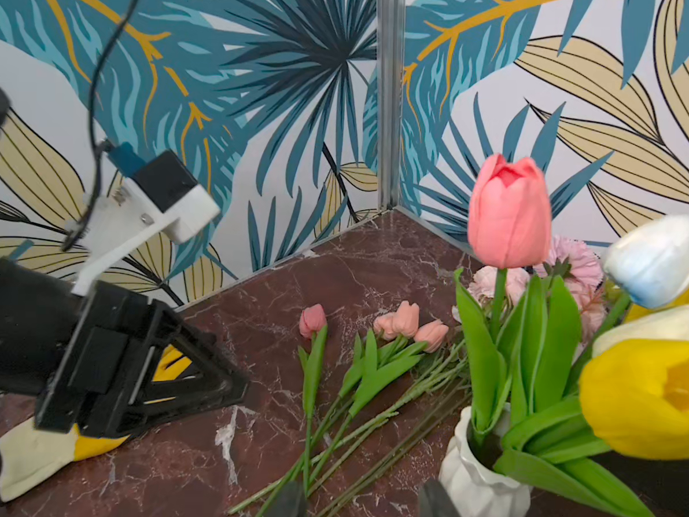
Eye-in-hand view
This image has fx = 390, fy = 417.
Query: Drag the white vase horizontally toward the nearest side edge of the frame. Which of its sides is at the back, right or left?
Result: Left.
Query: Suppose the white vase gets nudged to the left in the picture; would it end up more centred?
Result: Yes.
